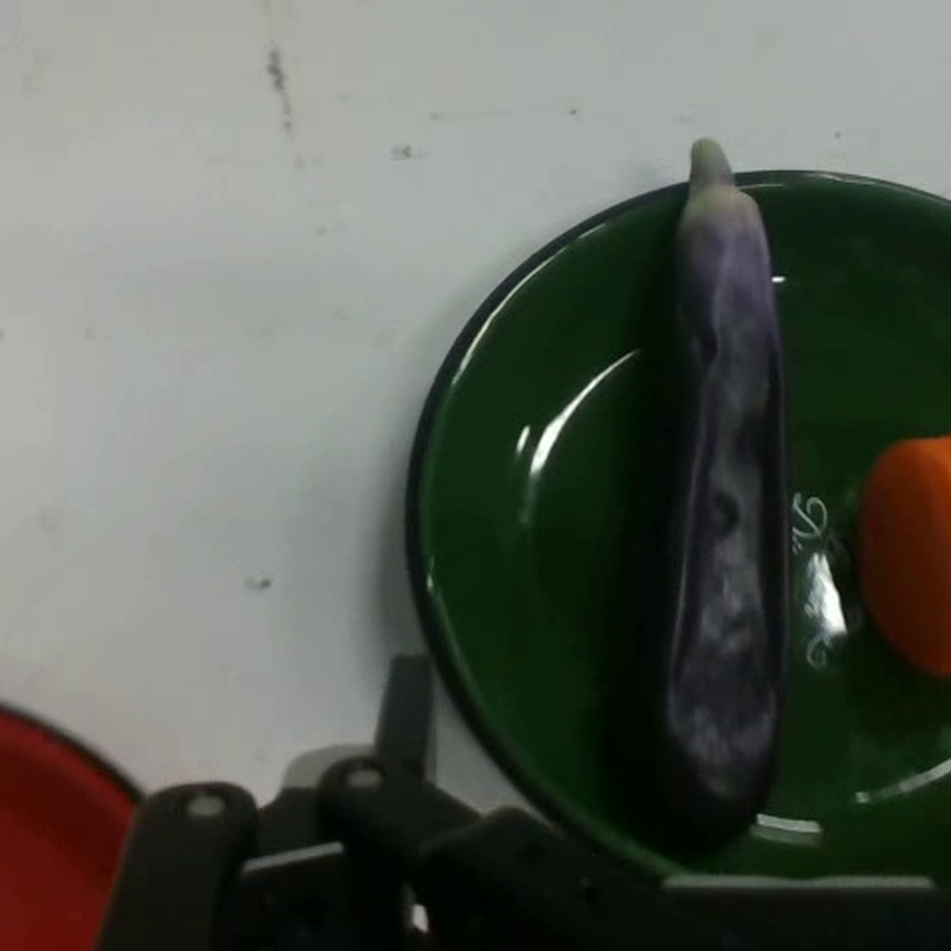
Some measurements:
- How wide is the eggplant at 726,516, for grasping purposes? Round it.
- 3 centimetres.
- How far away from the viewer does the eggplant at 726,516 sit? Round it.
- 31 centimetres.
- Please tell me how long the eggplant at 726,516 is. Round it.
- 18 centimetres.
